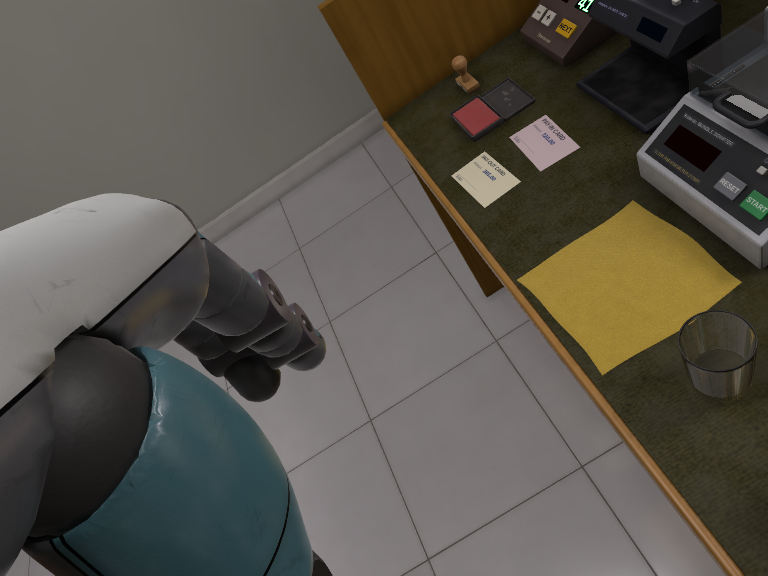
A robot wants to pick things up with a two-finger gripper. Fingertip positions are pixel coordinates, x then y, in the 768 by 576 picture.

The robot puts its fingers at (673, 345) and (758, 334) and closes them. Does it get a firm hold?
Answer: Yes

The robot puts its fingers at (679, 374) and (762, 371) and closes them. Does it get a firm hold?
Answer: Yes

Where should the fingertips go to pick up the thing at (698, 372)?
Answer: [[679, 377], [762, 375]]

